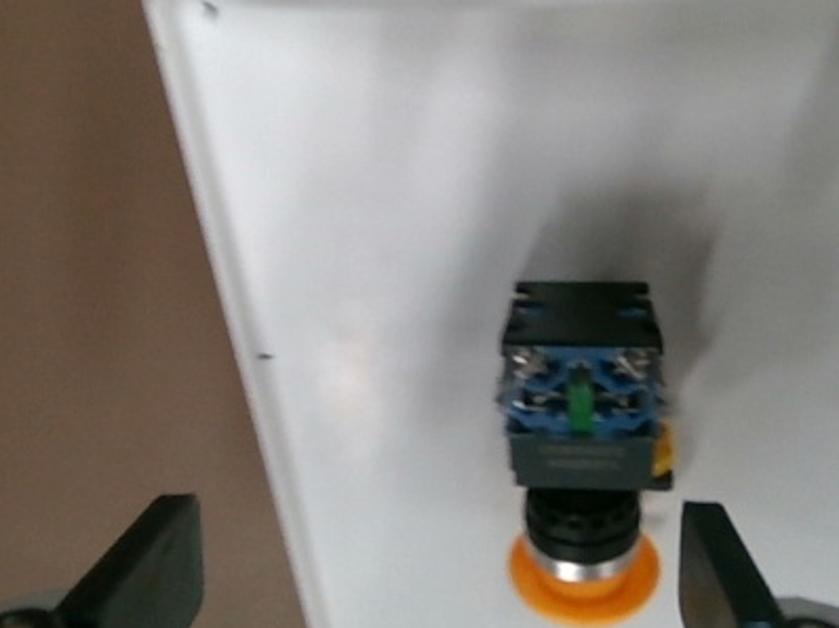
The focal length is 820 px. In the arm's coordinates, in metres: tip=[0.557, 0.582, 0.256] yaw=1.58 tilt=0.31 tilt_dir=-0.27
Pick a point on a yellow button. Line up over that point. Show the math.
Yellow button: at (587, 426)
Going straight down, the gripper lands at: (479, 345)
Offset right in the image ~ 0.028 m
Offset up in the image ~ 0.001 m
Image right, in the arm's axes = (cos(yaw), sin(yaw)) = (cos(1.58), sin(1.58)) = (-0.009, 1.000)
Image up, in the arm's axes = (-sin(yaw), cos(yaw)) = (-1.000, -0.009)
Move = offset right * image right + offset up * image up = 0.028 * (-0.009, 1.000) + 0.001 * (-1.000, -0.009) = (-0.001, 0.028) m
Target = tip + move = (0.557, 0.582) + (-0.001, 0.028) = (0.556, 0.610) m
Length of the move = sqrt((-0.001)**2 + 0.028**2) = 0.028 m
Lined up to begin with (within 0.02 m)? 0.028 >= 0.02, so no
